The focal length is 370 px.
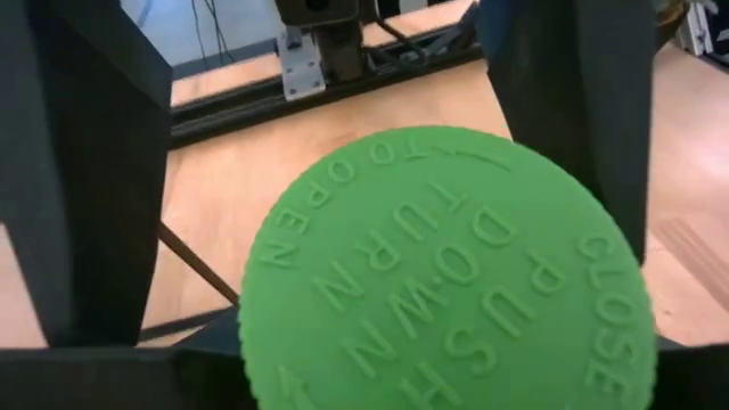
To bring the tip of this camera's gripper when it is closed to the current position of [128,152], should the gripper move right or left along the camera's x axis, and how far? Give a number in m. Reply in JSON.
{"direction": "left", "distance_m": 0.055}

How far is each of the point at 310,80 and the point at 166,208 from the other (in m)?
0.227

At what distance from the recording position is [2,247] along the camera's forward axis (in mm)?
377

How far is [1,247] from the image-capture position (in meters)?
0.377

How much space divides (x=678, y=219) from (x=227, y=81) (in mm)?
548

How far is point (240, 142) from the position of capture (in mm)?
442

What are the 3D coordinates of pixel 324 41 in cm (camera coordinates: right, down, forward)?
(-5.1, -19.5, 42.9)

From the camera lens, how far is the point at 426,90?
442mm

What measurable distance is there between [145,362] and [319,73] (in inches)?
18.60

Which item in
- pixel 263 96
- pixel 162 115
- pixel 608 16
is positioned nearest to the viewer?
pixel 608 16

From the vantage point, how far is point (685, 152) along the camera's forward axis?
315mm

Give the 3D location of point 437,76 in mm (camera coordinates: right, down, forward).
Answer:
(87, -163, 455)

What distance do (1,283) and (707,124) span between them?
2.219 feet

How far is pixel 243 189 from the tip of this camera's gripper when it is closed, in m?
0.316

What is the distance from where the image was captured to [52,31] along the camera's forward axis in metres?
0.057

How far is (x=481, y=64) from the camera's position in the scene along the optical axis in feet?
1.488

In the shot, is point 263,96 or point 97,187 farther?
point 263,96

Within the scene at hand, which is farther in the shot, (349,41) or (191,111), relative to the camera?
(191,111)

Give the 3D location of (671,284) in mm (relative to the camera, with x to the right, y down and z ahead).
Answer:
(206, 51, 248)

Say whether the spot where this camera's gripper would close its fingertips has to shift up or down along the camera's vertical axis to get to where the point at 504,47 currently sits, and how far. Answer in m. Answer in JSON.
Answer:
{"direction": "up", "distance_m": 0.051}

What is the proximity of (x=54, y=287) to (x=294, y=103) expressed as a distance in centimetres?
42.5

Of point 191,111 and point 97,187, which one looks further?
point 191,111

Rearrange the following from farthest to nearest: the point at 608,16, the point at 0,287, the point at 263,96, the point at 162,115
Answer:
the point at 263,96 → the point at 0,287 → the point at 162,115 → the point at 608,16

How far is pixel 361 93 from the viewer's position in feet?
1.513

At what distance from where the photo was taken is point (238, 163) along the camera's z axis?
1.374ft

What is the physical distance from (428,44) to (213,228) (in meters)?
0.342

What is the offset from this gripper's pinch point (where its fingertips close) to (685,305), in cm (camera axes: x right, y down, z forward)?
(19.6, 4.4, 12.8)
